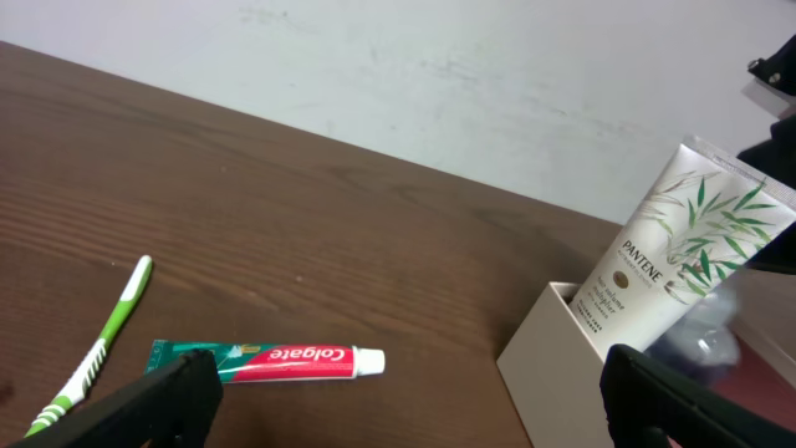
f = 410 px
If this photo were placed immediately to the left of another photo, would the box near <551, 362> be closer to the join than to this photo's outer edge?
Yes
Turning the photo upside down by spinning it 180 degrees, on which side would the box near <551, 362> appear, right or left?
Left
